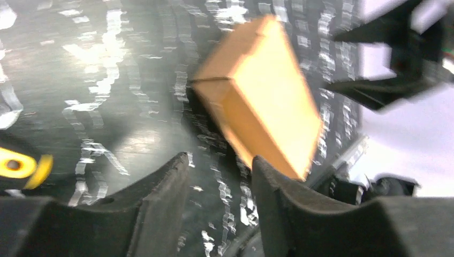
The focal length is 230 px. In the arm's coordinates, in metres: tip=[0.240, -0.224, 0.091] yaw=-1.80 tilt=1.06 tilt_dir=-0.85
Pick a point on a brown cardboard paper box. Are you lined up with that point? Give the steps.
Brown cardboard paper box: at (251, 88)
Where the gripper would land if lowered vertically: (153, 144)
Error right in the picture ≈ 0.071 m
Error up in the picture ≈ 0.051 m
Picture right, in the arm's axes = (cos(yaw), sin(yaw)) = (cos(-1.80), sin(-1.80)) = (-0.227, -0.974)
Picture up, in the arm's axes = (-sin(yaw), cos(yaw)) = (0.974, -0.227)
Move = error right × picture right + error up × picture up = 0.071 × (-0.227, -0.974) + 0.051 × (0.974, -0.227) = (0.034, -0.081) m
Target = tip + move = (0.240, -0.224) + (0.034, -0.081) = (0.274, -0.305) m
Distance to move = √(0.034² + (-0.081)²) = 0.088 m
Lined up (within 0.02 m)? 0.088 ≥ 0.02, so no
